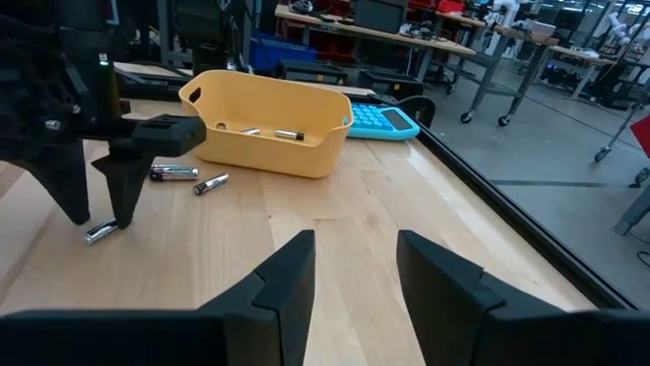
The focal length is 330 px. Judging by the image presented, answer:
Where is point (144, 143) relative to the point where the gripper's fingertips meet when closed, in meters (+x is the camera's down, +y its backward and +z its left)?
(-0.047, -0.126, 0.142)

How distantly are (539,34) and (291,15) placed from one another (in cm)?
245.8

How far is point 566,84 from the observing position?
5.19 meters

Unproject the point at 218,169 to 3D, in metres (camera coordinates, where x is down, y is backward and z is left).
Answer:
(-0.018, -0.400, 0.132)

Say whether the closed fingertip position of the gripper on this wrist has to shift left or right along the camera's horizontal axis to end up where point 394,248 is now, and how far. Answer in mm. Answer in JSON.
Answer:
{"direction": "right", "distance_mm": 59}

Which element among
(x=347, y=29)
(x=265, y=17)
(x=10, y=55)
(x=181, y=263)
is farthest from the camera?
(x=265, y=17)

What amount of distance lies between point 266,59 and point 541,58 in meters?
2.95

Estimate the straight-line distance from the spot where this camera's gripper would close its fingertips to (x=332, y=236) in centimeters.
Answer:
22.9

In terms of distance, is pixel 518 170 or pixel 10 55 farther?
pixel 518 170

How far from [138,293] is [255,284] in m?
0.22

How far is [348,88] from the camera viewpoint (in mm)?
776

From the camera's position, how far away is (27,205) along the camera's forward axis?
0.29 meters

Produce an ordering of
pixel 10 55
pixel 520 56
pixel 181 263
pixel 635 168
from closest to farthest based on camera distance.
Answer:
pixel 10 55, pixel 181 263, pixel 635 168, pixel 520 56

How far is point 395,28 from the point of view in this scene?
2845 mm

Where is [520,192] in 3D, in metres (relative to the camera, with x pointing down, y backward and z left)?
(0.067, -2.468, -1.469)

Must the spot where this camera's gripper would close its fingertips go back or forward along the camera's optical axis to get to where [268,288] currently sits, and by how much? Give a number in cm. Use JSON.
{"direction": "back", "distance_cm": 4.4}

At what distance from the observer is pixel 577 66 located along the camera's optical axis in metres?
5.04

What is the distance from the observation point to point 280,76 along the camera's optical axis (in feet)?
7.33

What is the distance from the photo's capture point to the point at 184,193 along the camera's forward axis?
348mm

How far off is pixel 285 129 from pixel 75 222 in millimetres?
301

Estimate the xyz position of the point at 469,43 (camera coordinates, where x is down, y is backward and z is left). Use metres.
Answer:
(-1.611, -3.729, -1.639)

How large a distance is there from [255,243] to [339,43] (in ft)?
11.15

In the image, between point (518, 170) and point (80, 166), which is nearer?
point (80, 166)

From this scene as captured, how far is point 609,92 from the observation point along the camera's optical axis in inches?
189.67

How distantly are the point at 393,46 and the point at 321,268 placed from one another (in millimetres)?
3279

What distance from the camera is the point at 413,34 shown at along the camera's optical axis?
114.37 inches

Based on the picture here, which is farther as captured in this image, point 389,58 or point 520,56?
point 520,56
